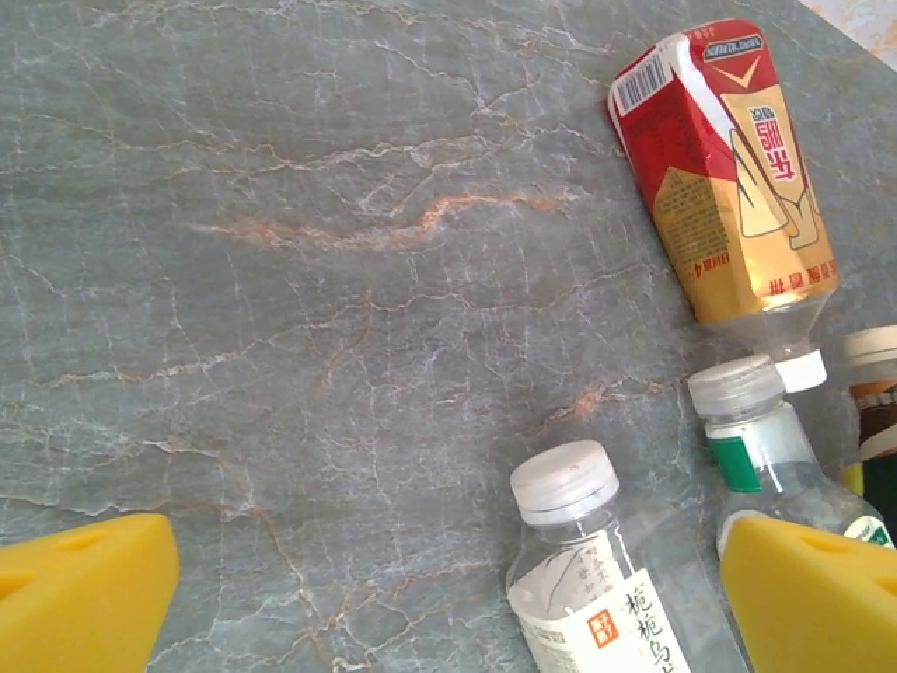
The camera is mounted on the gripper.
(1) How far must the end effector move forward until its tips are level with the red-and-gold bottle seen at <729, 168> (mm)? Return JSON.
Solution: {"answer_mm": 192}
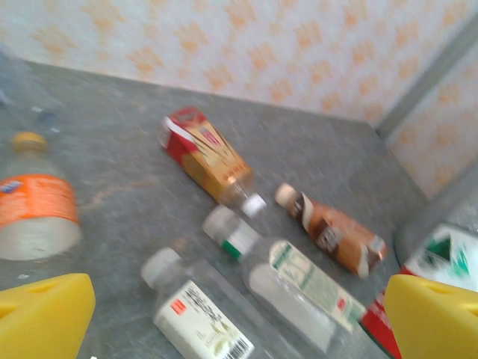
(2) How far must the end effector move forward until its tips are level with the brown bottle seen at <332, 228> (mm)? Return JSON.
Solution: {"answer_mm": 258}
